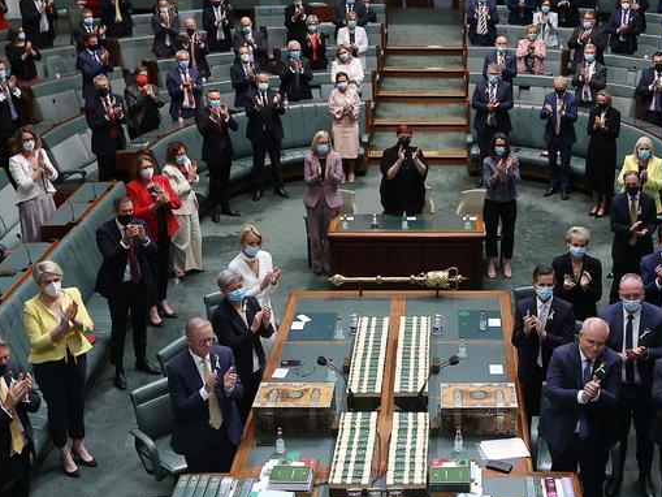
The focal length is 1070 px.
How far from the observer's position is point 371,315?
32.5ft

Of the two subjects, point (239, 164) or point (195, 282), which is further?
point (239, 164)

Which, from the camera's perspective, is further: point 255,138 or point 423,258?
point 255,138

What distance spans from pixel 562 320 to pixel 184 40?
10614mm

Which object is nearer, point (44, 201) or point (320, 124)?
point (44, 201)

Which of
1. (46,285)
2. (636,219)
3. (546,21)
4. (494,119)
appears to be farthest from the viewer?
(546,21)

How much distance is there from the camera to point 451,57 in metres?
20.7

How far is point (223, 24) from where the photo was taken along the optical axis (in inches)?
773

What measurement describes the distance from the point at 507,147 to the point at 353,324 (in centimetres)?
396

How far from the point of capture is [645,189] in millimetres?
12154

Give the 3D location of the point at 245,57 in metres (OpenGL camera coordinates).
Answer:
(-1.26, 2.80, -15.69)

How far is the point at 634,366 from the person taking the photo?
7995mm

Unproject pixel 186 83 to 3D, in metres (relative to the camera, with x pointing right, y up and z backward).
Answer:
(-2.10, 2.41, -15.69)

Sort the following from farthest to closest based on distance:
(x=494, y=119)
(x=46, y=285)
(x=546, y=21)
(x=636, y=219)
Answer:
(x=546, y=21), (x=494, y=119), (x=636, y=219), (x=46, y=285)

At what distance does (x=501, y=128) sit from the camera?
15.1 metres

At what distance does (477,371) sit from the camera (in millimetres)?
8746

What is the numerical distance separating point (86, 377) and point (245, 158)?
723cm

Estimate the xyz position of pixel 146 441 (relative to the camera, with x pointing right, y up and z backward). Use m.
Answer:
(-1.37, -1.44, -8.16)

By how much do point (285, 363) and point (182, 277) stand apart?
4534mm

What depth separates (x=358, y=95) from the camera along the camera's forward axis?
1591cm

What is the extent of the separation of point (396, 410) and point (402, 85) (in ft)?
40.2

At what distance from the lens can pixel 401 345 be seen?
9.03 meters

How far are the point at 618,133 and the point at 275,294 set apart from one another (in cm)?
533
